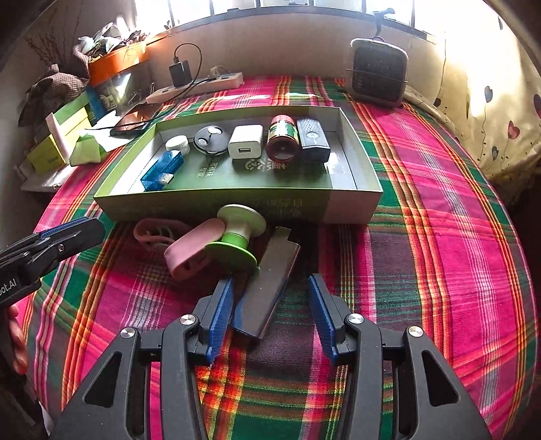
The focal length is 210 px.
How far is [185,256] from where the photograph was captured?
0.12 m

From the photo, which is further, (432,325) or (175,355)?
(432,325)

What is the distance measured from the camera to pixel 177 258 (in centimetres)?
11.9

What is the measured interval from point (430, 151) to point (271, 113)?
0.744 feet

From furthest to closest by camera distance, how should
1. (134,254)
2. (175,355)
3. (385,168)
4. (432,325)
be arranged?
1. (385,168)
2. (134,254)
3. (432,325)
4. (175,355)

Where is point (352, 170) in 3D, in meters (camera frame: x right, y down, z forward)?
(0.078, -0.053, 0.179)

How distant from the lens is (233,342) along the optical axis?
10.6 centimetres

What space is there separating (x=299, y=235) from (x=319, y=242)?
0.049ft

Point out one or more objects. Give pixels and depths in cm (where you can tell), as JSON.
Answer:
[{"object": "pink band", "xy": [189, 254]}, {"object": "plaid cloth", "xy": [440, 237], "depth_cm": 13.4}, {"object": "blue USB stick", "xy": [161, 171], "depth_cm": 18.2}, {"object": "dark flat bar", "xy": [267, 291], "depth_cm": 11.5}, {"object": "green box", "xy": [189, 200], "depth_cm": 13.6}, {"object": "green spool", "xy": [237, 237], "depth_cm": 12.2}]

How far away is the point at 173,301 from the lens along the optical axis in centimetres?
12.1

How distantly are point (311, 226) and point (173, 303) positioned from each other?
11.1 centimetres

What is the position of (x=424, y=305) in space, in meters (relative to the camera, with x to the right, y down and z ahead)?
(0.106, 0.053, 0.105)

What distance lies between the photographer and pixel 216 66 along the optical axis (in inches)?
15.54

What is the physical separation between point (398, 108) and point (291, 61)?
30.9 centimetres

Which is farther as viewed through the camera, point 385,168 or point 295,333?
point 385,168

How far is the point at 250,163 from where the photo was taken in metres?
0.20

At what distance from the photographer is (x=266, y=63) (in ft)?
1.45

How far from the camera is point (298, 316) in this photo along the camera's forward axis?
0.373ft
